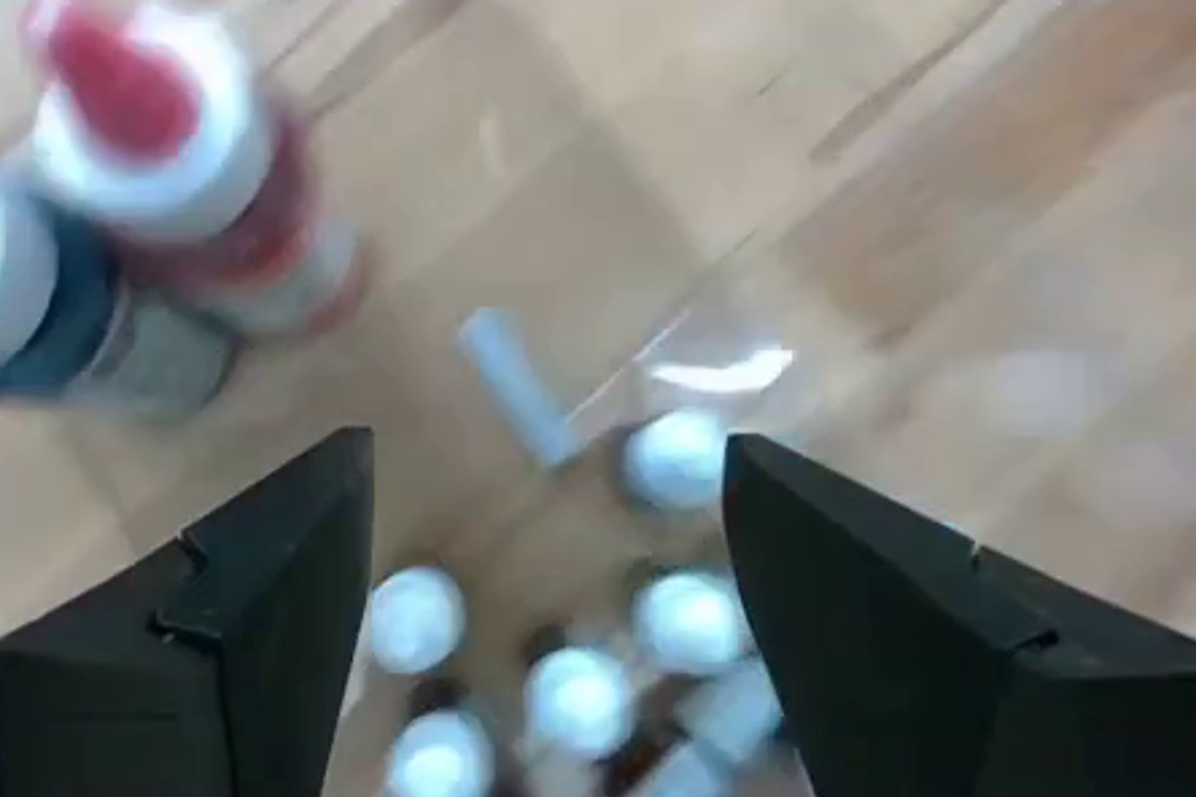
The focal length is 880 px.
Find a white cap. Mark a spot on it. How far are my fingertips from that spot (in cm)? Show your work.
Where the fingertips would meet: at (567, 477), depth: about 11.0 cm
White cap: at (416, 612), depth: about 18.0 cm
Forward = object depth - fingertip depth = 18.0 - 11.0 = 7.0 cm
Right of the fingertips: about -2.5 cm
Down from the fingertips: about 4.1 cm
Total distance = sqrt(forward^2 + right^2 + down^2) = sqrt(7.0^2 + (-2.5)^2 + 4.1^2) = 8.5 cm
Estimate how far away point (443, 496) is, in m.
0.201
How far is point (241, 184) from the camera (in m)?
0.120
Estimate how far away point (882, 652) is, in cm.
7.3
